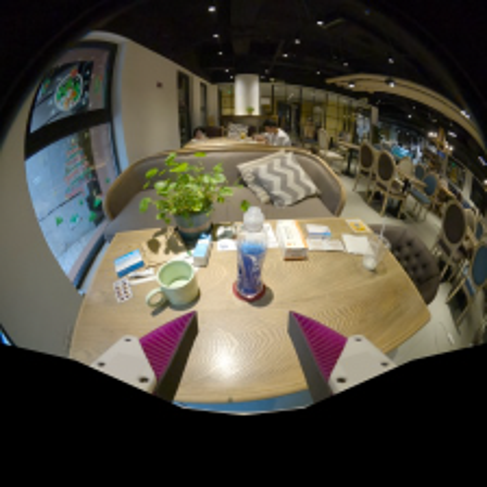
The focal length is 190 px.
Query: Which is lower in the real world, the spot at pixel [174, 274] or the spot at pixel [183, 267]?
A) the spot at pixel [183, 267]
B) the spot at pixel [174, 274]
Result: B) the spot at pixel [174, 274]
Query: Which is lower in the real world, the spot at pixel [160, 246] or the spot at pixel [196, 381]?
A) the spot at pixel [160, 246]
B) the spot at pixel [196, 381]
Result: B) the spot at pixel [196, 381]
